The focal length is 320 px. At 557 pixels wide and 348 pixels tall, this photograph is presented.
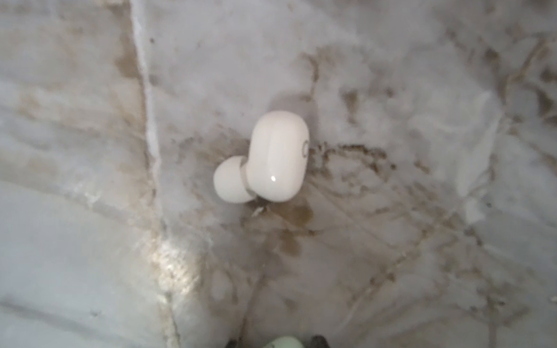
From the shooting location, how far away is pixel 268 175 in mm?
79

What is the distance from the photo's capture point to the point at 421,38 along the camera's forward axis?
0.280ft

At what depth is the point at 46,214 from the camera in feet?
0.302

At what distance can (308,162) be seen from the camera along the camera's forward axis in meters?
0.090

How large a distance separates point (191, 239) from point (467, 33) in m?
0.093

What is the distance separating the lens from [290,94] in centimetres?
8.7

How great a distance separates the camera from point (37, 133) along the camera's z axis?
89 mm

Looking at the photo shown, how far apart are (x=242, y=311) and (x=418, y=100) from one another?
3.01 inches

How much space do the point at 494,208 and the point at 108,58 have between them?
11.5 cm

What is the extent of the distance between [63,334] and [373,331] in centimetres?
9.5

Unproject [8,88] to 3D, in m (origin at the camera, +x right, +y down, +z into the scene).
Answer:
(-0.075, -0.022, 0.088)

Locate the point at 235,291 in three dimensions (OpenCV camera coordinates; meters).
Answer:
(-0.013, 0.033, 0.095)

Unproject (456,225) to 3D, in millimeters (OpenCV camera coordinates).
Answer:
(52, 14, 92)

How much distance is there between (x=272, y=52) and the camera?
86 mm

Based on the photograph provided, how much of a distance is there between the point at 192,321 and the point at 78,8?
8.8 cm

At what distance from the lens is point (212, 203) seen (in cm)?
9.1

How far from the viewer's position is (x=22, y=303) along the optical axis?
0.096 metres

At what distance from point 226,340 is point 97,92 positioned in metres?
0.077
